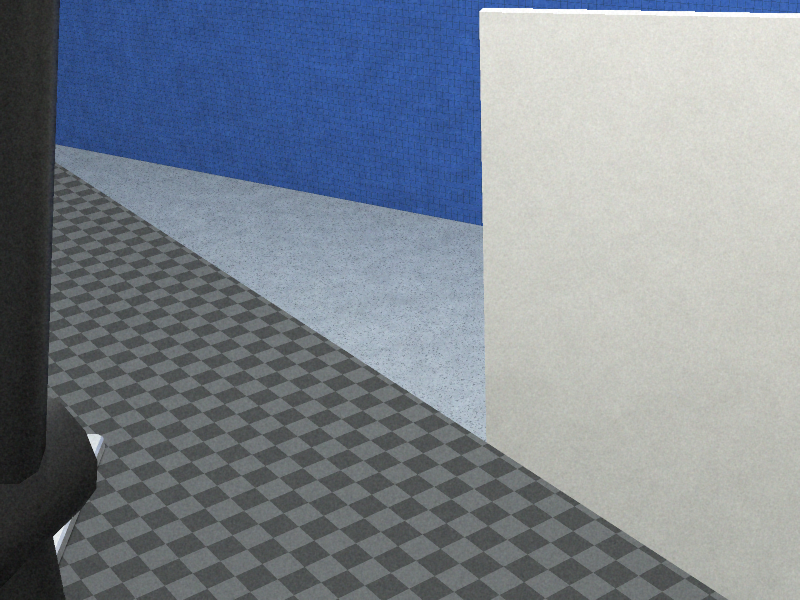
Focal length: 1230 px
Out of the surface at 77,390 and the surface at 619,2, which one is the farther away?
The surface at 619,2
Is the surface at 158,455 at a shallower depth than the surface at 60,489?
Nope
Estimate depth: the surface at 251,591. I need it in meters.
0.830m
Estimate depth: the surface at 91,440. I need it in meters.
0.993m
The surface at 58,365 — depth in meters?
1.138m
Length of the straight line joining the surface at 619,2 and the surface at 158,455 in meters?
2.429m
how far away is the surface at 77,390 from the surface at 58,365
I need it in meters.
0.057m
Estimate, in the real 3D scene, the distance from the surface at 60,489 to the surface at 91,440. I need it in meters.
0.392m
